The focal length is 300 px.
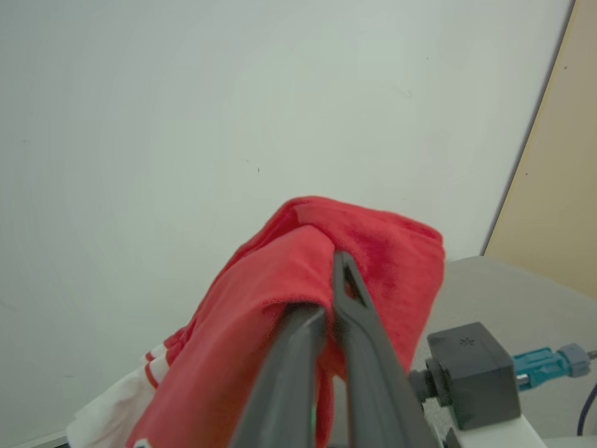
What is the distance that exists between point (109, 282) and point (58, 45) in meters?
0.366

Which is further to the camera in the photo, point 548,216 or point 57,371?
point 548,216

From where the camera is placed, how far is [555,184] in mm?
1155

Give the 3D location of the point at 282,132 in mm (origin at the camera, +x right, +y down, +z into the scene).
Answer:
(-33, -194, 660)

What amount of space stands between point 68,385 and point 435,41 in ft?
3.804

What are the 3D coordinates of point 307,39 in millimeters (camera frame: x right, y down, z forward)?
(19, -376, 627)

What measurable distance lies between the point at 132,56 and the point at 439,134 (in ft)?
2.835

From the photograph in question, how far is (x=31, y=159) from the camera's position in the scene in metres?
0.440

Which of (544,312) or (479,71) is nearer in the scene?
(544,312)

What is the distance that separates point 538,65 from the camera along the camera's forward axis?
1185 mm

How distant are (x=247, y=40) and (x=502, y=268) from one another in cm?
105.7

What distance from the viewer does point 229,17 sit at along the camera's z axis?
1.760 ft

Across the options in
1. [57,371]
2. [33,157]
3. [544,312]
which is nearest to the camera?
[33,157]

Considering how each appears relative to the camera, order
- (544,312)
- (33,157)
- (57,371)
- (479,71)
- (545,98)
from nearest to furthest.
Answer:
(33,157)
(57,371)
(544,312)
(479,71)
(545,98)

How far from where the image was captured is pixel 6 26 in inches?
15.29

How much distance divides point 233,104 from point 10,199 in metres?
0.370

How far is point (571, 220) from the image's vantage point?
111.9 cm

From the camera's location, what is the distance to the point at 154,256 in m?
0.580

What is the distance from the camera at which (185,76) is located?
20.68 inches

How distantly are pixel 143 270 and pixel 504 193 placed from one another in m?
1.564

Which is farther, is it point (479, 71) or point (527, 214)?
point (527, 214)

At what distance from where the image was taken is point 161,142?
0.533 metres

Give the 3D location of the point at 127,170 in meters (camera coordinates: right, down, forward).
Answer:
(-0.278, -0.087, 0.515)
